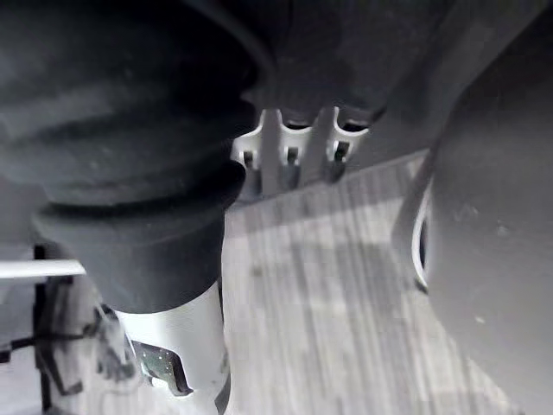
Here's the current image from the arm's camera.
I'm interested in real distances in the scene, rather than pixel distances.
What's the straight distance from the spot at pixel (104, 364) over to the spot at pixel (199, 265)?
Around 132.9 cm.
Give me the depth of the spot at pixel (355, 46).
It's 5.6 cm away.
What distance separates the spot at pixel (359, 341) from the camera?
Approximately 59.3 cm.
